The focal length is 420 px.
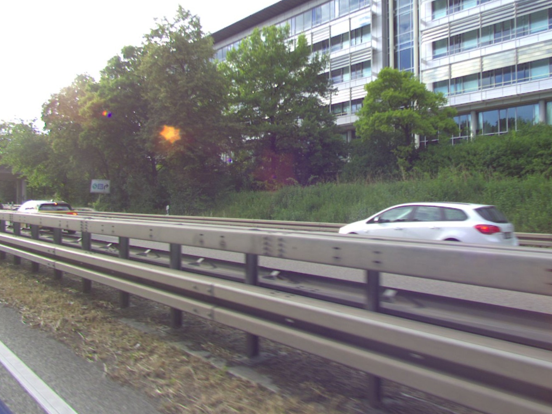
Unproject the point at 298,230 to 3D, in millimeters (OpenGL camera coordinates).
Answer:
(937, -904, -16889)

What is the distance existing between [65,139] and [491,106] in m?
36.1

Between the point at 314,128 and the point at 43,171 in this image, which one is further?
the point at 43,171

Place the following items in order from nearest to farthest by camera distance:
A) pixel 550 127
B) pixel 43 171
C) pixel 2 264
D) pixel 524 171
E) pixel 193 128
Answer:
pixel 2 264 < pixel 524 171 < pixel 550 127 < pixel 193 128 < pixel 43 171

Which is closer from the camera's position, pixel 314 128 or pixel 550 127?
pixel 550 127

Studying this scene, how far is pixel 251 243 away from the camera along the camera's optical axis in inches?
624

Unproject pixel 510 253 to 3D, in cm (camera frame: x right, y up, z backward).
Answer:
(466, -90, -798)

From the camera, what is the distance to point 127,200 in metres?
38.4

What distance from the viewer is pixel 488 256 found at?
820 centimetres

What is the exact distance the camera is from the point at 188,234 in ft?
68.9

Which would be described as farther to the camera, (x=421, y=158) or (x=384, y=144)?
(x=384, y=144)

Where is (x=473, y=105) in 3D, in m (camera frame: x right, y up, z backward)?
(16.05, 8.01, -32.38)

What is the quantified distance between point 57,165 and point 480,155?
3843cm

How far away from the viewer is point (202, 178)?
29453 millimetres

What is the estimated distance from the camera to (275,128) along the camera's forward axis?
97.3ft

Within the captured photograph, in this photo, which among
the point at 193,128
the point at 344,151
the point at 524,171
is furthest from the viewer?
the point at 344,151

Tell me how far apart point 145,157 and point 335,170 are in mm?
15049

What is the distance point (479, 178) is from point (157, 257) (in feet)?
54.2

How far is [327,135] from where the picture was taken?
31.4m

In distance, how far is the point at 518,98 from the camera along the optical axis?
97.9 ft

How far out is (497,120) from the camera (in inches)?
1254

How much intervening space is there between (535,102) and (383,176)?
1394cm

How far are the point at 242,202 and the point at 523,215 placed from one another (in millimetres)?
20973
